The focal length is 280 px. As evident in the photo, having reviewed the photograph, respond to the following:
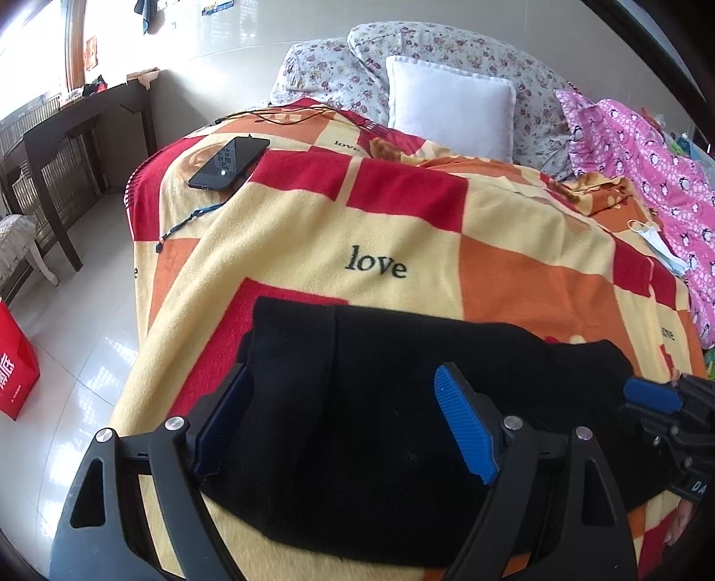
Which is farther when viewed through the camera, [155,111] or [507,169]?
[155,111]

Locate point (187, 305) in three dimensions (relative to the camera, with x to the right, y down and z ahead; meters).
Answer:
(-0.114, 0.009, 0.178)

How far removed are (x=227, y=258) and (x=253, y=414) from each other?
0.135 metres

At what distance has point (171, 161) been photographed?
40.3 centimetres

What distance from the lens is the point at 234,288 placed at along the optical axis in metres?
0.202

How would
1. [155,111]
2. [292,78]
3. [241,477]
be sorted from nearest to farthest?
[241,477] → [292,78] → [155,111]

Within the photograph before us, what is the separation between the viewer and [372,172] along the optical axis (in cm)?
26.3

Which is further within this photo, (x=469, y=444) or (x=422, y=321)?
(x=422, y=321)

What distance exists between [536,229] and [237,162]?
0.424m

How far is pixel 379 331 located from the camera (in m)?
0.153

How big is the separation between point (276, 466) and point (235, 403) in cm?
3.7

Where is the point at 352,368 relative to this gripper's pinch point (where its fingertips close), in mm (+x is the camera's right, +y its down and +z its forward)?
(5, 4, 8)

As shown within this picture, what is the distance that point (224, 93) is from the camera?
1029 millimetres

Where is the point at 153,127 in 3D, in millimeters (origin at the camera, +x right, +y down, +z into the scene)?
(-1166, -1011, 1153)

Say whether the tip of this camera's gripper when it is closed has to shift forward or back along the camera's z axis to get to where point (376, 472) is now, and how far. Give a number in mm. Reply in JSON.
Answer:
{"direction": "back", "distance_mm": 32}

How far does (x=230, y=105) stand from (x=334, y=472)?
1.528 metres

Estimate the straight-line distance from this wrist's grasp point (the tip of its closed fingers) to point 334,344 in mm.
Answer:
17

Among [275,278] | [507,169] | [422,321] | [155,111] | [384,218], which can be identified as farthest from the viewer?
[155,111]

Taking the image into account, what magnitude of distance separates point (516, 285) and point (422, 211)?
11.6 centimetres

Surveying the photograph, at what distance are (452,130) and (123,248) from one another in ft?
5.161

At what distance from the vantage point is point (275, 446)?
0.107m

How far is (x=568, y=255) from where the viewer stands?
0.787ft

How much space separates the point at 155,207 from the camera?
1.261 feet

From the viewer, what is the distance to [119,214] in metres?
1.321

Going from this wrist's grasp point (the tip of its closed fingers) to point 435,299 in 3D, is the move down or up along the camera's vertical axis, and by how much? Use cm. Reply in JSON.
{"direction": "up", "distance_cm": 2.9}

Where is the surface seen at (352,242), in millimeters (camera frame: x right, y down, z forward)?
(8, -43, 238)
